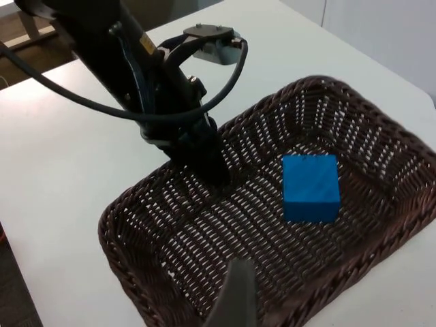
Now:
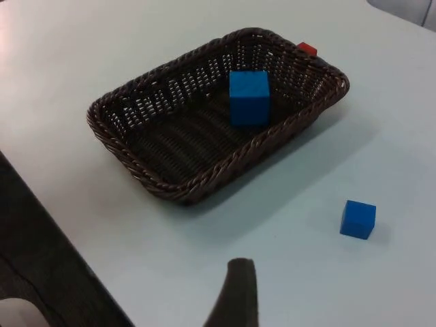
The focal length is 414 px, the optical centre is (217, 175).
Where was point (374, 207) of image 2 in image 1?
out of view
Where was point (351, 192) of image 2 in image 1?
out of view
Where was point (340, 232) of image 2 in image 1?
out of view
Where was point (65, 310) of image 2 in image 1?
out of view
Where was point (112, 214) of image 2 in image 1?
out of view
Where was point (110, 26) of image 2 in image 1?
hidden
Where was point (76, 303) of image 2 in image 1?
out of view
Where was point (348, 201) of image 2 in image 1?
out of view
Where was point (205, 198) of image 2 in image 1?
out of view
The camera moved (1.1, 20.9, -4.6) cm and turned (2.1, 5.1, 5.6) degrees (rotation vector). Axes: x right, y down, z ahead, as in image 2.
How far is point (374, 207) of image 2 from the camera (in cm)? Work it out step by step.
In image 1: out of view, so can't triangulate
Depth by eye: about 43.6 cm
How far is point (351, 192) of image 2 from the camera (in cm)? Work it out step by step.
In image 1: out of view, so can't triangulate
Depth by eye: about 48.4 cm
